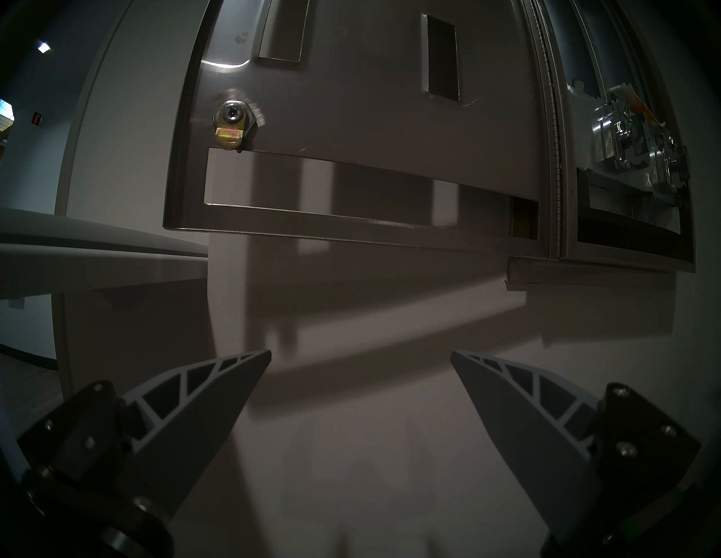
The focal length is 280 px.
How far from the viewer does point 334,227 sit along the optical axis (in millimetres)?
180

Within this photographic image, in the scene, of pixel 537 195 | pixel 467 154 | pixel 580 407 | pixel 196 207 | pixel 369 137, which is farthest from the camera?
pixel 537 195

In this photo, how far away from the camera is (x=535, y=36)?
0.729 feet

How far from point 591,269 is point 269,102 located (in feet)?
1.166

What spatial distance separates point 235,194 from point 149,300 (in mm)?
122

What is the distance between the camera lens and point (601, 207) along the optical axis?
0.250 m

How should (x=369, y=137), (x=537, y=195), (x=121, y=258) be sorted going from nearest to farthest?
(x=121, y=258), (x=369, y=137), (x=537, y=195)

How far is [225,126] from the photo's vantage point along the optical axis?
0.150 m

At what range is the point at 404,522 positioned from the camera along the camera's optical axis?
0.862 ft

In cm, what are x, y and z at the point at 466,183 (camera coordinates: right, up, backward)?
(8.4, 7.5, -20.7)

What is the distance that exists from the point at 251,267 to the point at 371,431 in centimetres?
19.0

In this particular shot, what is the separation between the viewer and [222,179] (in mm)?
227

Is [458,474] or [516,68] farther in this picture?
[458,474]

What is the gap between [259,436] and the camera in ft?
0.783

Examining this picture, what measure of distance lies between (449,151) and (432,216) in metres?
0.067

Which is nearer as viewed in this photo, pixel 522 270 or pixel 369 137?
pixel 369 137

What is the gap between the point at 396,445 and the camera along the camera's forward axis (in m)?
0.258

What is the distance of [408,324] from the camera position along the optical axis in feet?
0.840

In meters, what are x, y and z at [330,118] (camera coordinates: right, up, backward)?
(-0.019, 0.107, -0.174)

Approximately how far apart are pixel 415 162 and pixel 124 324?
286mm

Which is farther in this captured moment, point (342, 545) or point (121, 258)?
point (342, 545)

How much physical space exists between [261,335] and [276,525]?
0.207m

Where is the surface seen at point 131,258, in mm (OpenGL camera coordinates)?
(-124, 12, -133)
